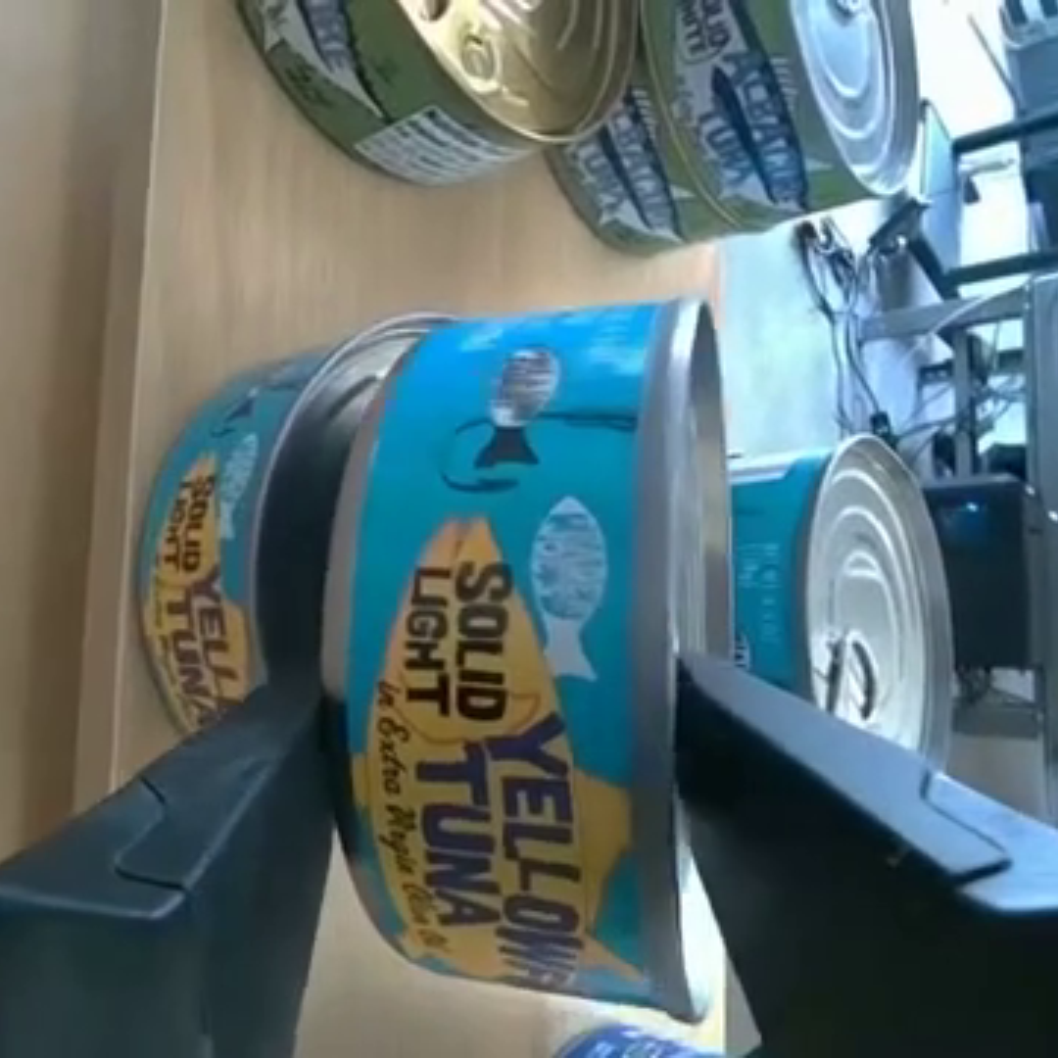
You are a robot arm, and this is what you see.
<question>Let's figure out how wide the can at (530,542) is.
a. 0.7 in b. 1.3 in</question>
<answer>b</answer>
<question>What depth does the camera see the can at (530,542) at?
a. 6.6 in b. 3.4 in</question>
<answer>b</answer>
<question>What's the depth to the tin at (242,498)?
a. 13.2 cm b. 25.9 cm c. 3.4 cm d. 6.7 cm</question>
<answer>a</answer>
